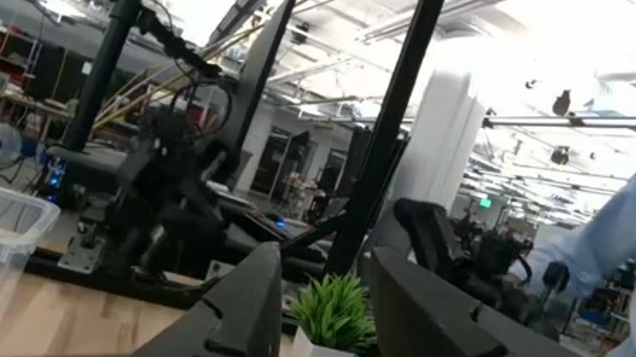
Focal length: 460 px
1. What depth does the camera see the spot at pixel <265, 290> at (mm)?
80 mm
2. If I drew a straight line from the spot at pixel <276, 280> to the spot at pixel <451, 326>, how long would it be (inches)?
1.3 in
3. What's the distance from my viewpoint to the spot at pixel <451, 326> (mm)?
70 mm
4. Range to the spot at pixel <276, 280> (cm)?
8.6 cm
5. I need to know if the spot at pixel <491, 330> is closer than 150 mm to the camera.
Yes
